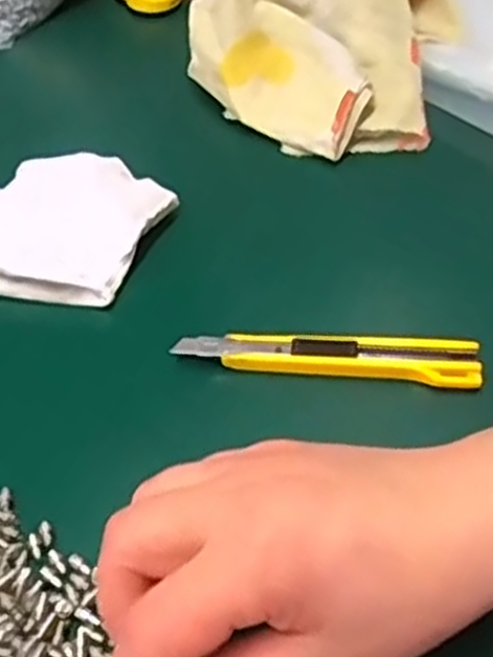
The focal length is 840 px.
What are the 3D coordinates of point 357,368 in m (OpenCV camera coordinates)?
(0.050, 0.017, 0.378)

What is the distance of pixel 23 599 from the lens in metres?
0.310

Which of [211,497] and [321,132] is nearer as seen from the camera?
[211,497]

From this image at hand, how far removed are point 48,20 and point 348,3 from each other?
0.261 metres

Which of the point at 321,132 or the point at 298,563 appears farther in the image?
the point at 321,132

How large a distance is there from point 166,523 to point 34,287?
0.197m

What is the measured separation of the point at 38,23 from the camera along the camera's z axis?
63.4 cm

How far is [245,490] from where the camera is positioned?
256 mm

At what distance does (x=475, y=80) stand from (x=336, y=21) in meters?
0.097

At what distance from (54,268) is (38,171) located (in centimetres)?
7.6

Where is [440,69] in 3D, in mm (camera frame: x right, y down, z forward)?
(127, -170, 537)

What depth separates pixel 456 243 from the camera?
0.546m

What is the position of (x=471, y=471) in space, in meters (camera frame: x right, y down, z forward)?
(0.071, 0.044, 0.268)

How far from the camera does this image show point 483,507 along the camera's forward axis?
25.9 centimetres

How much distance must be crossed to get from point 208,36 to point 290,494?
1.193 ft

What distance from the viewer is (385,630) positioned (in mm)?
250

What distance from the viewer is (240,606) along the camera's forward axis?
0.793 ft

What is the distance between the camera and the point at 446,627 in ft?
0.827

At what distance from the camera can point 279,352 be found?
0.383m

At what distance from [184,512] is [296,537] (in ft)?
0.120
